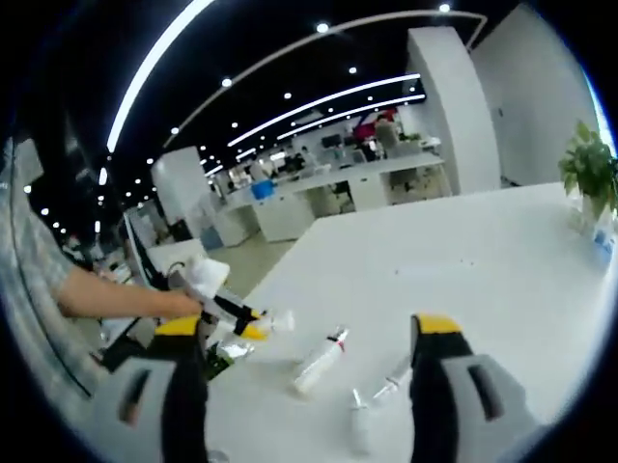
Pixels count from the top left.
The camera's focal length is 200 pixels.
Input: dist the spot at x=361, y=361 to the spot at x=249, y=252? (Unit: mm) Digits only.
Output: 2979
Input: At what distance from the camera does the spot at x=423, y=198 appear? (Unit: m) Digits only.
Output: 2.719
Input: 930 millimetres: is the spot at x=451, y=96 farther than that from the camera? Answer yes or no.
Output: yes
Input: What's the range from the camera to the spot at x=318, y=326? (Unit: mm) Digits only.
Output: 436
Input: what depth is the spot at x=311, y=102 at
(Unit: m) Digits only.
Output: 4.156
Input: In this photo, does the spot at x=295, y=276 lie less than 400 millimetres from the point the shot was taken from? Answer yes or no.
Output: no
